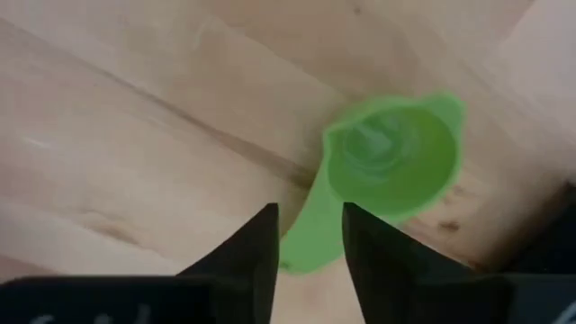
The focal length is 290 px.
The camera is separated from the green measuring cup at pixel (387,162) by 15.5 centimetres.
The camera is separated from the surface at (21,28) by 12.6 centimetres.
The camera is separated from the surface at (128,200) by 16.5 centimetres.
